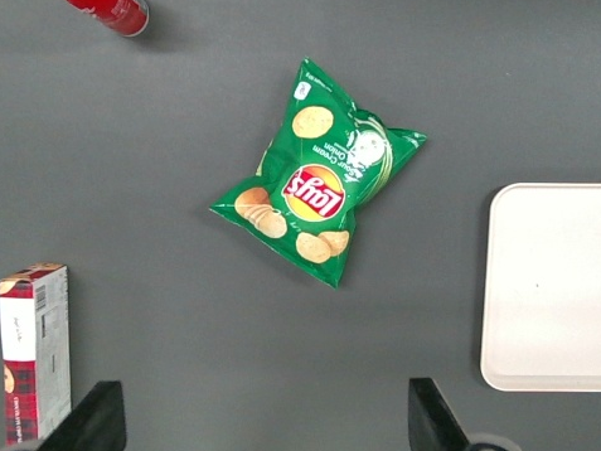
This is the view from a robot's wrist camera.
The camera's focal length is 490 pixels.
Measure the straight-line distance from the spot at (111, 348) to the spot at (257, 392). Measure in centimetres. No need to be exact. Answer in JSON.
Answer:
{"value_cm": 20}
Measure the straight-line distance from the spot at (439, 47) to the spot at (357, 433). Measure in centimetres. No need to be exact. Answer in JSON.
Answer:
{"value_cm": 50}
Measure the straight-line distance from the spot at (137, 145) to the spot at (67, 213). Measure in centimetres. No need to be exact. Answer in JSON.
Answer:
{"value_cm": 13}
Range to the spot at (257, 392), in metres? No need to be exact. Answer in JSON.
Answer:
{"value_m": 0.64}
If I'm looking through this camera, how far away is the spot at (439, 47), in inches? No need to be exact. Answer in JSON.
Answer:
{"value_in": 23}
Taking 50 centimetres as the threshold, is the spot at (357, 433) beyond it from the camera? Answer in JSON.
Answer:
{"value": true}
